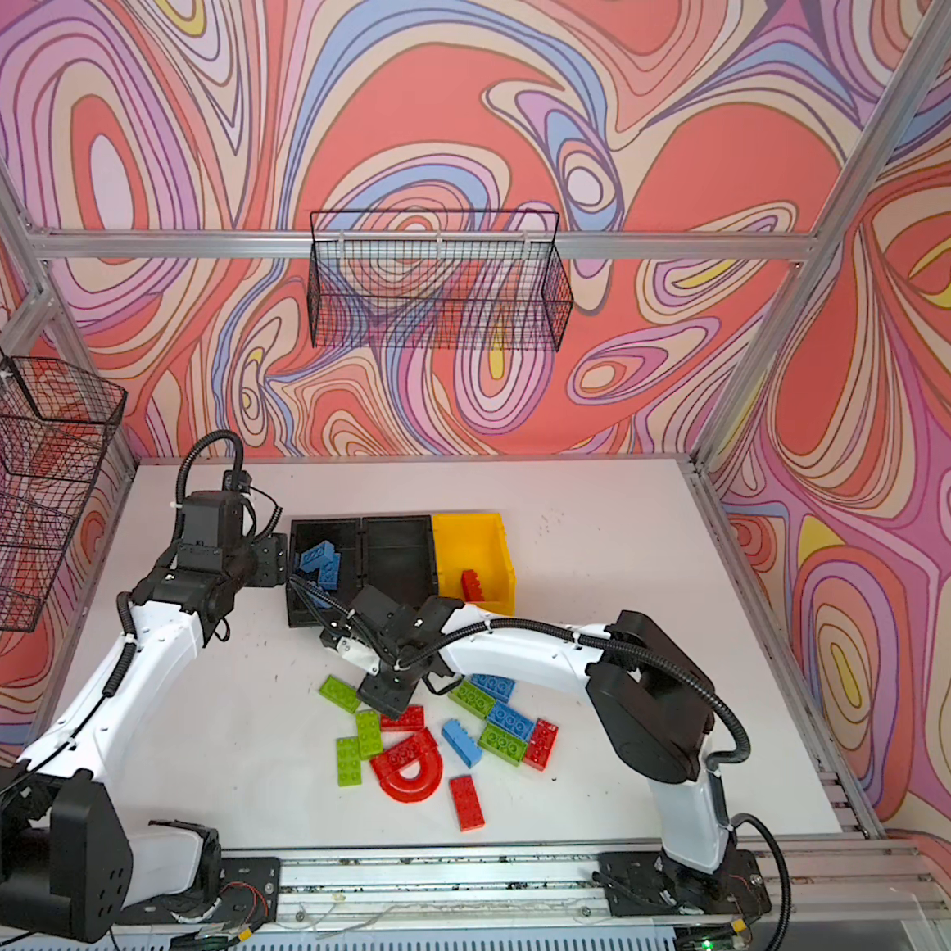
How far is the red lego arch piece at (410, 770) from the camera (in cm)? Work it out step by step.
Edge pixels: (381, 788), (440, 753)
True span ≈ 9.3 cm
Apparent span = √((440 - 381)² + (788 - 753)²) = 69 px
Focal length ≈ 600 px
Depth = focal length × true span / apparent span = 600 × 9.3 / 69 = 80.9 cm
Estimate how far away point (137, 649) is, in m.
0.51
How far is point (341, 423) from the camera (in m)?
1.22
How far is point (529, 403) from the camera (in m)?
1.20
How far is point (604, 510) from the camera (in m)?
1.16
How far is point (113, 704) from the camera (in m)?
0.47
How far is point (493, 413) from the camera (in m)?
1.21
